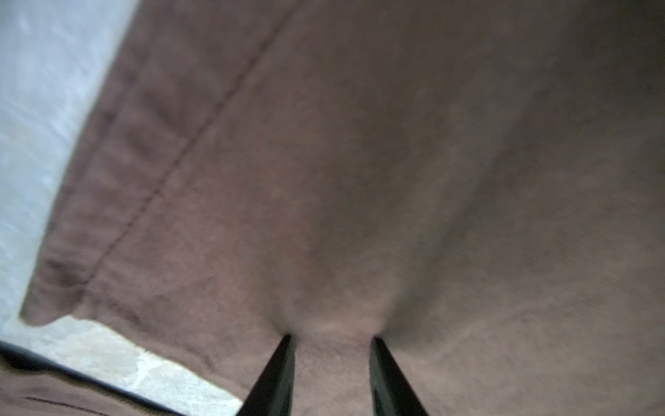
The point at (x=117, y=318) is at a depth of 9.2 centimetres.
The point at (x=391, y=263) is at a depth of 7.0 centimetres.
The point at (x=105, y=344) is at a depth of 10.9 centimetres.
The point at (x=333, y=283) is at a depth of 7.5 centimetres.
